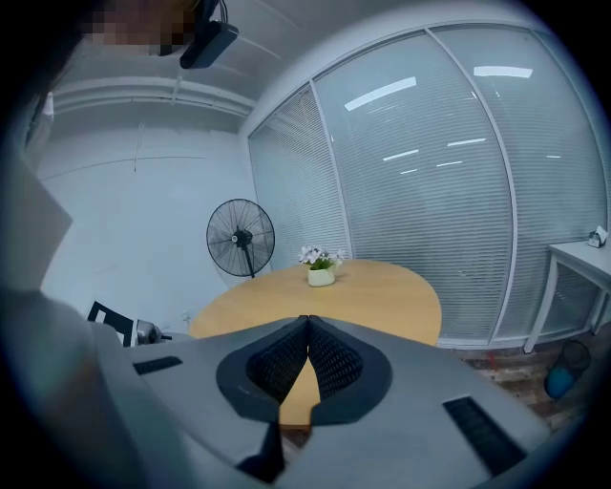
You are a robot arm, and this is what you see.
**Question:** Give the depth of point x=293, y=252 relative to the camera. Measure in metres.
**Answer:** Roughly 1.476 metres.

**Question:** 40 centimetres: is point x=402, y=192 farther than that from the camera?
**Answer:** Yes.

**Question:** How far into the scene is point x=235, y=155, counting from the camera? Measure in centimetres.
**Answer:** Roughly 168.3 centimetres.

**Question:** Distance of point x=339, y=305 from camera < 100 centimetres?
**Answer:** Yes.

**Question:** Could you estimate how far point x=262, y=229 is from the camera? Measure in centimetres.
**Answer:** Roughly 147.2 centimetres.

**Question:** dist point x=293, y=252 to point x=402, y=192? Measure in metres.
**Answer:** Roughly 1.096 metres.

